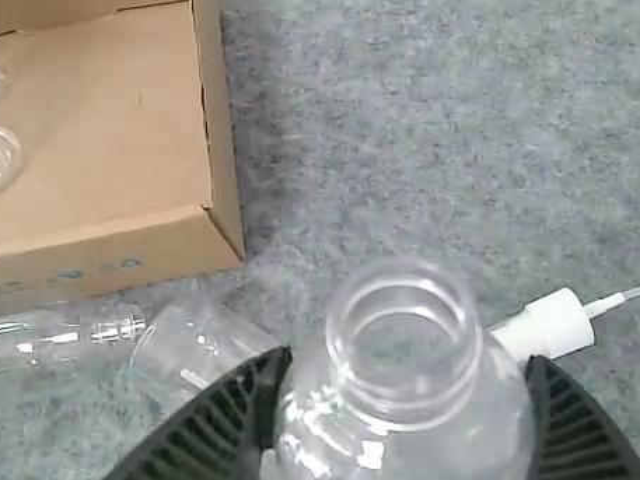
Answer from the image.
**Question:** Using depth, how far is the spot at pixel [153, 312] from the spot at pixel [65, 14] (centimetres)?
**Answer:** 17.1 cm.

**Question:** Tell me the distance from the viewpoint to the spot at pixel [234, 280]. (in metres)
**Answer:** 0.282 m.

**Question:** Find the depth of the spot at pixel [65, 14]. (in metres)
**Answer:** 0.342 m.

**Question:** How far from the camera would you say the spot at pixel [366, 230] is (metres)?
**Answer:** 0.289 m.

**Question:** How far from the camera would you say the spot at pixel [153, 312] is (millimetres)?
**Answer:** 279 mm.

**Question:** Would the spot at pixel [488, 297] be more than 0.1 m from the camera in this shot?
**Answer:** Yes.

